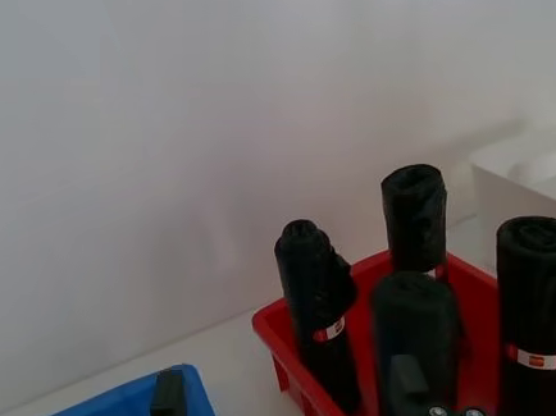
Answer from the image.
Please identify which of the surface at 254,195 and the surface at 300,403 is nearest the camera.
the surface at 300,403
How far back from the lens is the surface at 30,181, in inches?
15.5 inches
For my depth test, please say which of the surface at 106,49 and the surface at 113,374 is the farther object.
the surface at 113,374
